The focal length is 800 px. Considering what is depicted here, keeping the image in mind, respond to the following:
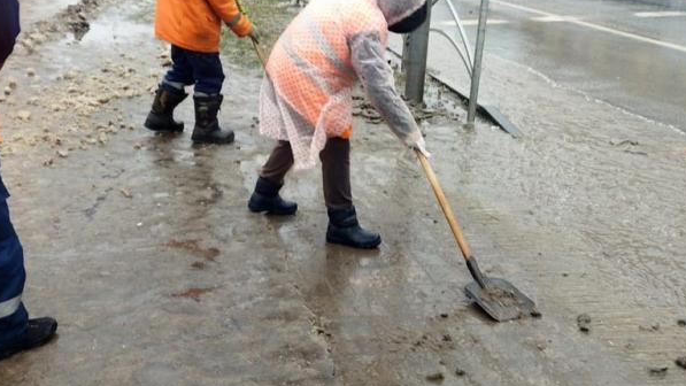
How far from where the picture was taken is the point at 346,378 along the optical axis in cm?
312

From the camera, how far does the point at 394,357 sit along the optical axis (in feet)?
10.8

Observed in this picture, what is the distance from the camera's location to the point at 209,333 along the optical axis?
10.9ft

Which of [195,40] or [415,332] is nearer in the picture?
[415,332]

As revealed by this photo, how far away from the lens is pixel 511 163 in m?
5.85

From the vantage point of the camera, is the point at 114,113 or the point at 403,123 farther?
the point at 114,113

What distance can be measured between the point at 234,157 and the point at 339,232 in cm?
155

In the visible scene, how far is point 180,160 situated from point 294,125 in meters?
1.63

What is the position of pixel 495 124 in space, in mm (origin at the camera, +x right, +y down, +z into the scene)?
(1281, -577, 6770)

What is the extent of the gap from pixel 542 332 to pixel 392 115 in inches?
48.1

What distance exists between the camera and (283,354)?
10.5 feet

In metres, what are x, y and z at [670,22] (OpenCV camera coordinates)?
(4.96, -2.60, 12.33)

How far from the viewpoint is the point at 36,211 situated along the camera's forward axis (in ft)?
14.6

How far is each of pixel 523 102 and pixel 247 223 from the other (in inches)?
156

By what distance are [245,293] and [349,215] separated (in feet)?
2.81

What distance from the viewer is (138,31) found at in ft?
33.4

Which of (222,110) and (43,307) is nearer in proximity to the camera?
(43,307)

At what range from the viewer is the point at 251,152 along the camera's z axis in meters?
5.73

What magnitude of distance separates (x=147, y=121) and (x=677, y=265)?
3780 millimetres

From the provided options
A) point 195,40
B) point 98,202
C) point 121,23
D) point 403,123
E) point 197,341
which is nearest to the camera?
point 197,341

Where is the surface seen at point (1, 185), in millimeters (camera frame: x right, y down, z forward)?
(-1272, -28, 2909)

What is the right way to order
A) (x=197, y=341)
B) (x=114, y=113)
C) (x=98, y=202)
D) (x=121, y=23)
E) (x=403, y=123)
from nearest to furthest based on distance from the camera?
(x=197, y=341)
(x=403, y=123)
(x=98, y=202)
(x=114, y=113)
(x=121, y=23)

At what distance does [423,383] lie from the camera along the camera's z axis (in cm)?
314
